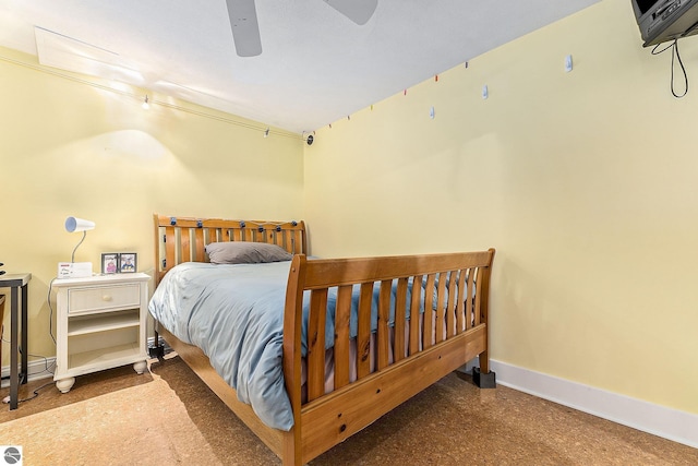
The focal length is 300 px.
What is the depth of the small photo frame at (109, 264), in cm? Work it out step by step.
Edges: (109, 252), (109, 274)
True span ≈ 17.3 cm
Span in pixels = 274 − 252 = 22 px
Depth = focal length × true span / span in pixels = 300 × 17.3 / 22 = 235.9 cm
